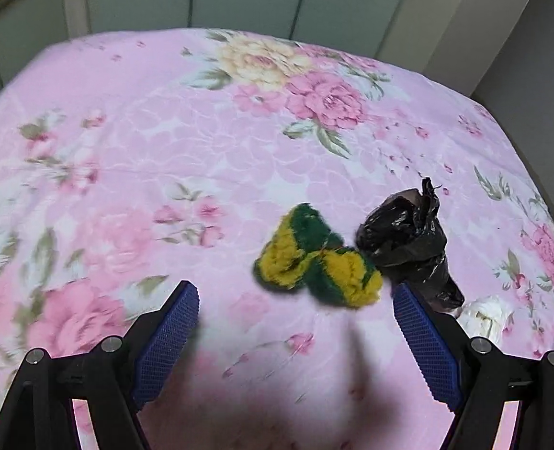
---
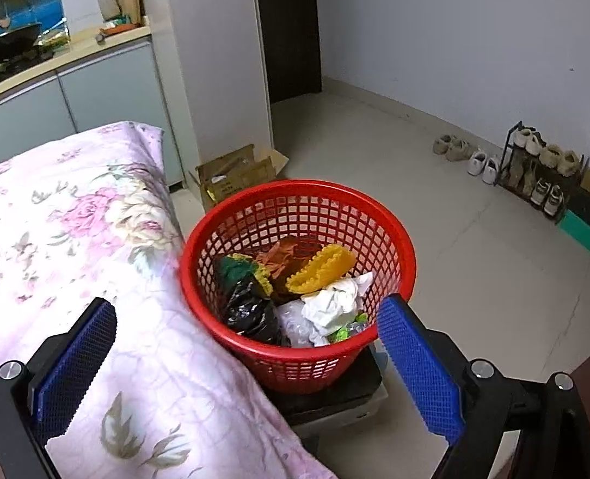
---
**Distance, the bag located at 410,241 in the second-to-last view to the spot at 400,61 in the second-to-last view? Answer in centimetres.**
About 104.4 cm.

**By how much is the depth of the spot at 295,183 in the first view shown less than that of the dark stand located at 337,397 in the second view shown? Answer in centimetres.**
18.7 cm.

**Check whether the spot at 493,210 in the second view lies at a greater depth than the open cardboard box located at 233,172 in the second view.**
Yes.

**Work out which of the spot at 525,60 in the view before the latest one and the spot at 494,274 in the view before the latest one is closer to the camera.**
The spot at 494,274 in the view before the latest one.

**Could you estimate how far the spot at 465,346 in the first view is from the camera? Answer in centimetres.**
About 6.8 cm.

